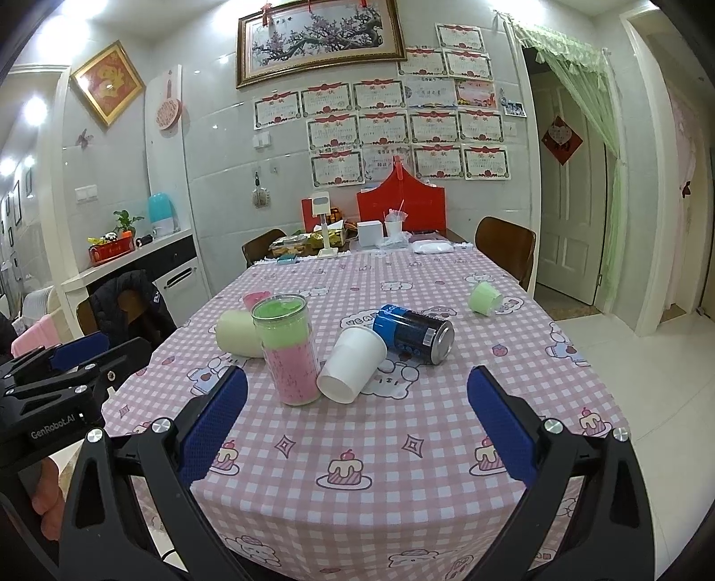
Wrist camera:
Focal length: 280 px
From the camera, how far is the surface at column 495, row 494? Report lengths in cm.

18.2 cm

Now find how far the surface at column 362, row 56 is from the jar @ column 288, row 349. Report lengths in cm.

154.4 cm

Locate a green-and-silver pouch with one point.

no green-and-silver pouch in this image

Estimate depth: the white cup @ column 353, row 364. Report lengths in cm.

32.8 cm

